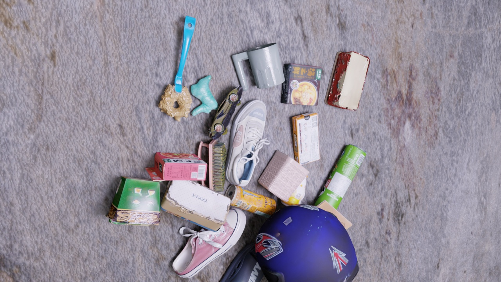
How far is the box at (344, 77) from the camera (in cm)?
108.4
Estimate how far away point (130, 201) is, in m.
0.810
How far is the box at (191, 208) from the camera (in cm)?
91.9
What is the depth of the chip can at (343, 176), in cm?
114.4
